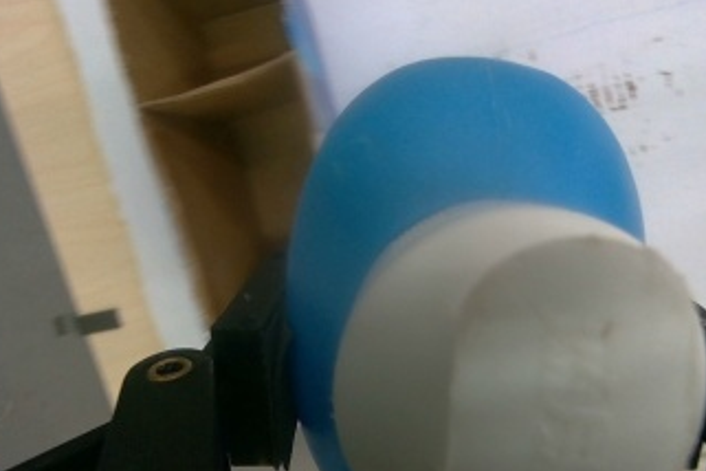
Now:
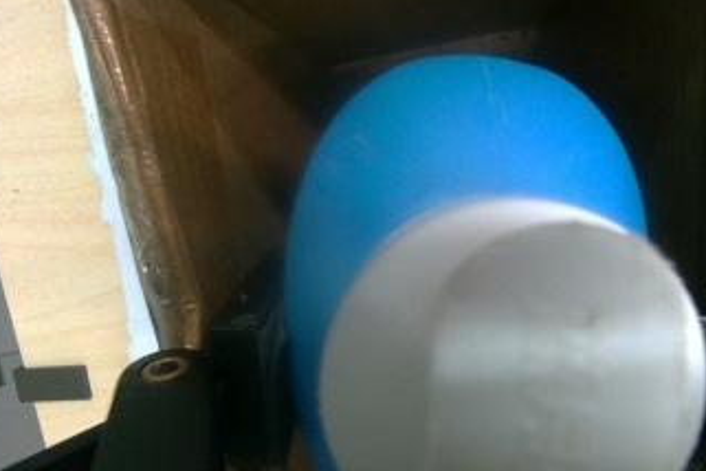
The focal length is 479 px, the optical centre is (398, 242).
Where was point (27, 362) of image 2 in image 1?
[83, 310]
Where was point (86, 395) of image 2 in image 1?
[122, 324]
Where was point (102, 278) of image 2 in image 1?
[122, 253]
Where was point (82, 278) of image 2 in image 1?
[111, 255]
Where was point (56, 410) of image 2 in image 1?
[103, 337]
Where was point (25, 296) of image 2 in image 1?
[78, 271]
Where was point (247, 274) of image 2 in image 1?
on the gripper
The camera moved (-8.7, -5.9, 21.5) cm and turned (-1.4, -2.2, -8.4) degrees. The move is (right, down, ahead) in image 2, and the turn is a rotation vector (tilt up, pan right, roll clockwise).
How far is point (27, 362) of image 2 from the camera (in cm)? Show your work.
Match in image 1: (83, 310)
Lens distortion: small
Corrected for the turn = (83, 310) rotated by (1.4, 2.2, 8.4) degrees = (104, 253)
Parallax in y = 253 − 362 = -109 px
Pixels from centre = 253 − 242 = 11 px
Depth = (focal length × move down − pixels from centre × move ahead) ÷ parallax = (479 × (-5.9) − 11 × 21.5) ÷ (-109) = (-2826.1 − 236.5) ÷ (-109) = -3062.6 ÷ (-109) = 28.1 cm
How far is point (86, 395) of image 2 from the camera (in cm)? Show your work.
Match in image 1: (122, 324)
Lens distortion: small
Corrected for the turn = (122, 324) rotated by (1.4, 2.2, 8.4) degrees = (139, 272)
Parallax in y = 272 − 395 = -123 px
Pixels from centre = 272 − 242 = 30 px
Depth = (focal length × move down − pixels from centre × move ahead) ÷ parallax = (479 × (-5.9) − 30 × 21.5) ÷ (-123) = (-2826.1 − 645) ÷ (-123) = -3471.1 ÷ (-123) = 28.2 cm
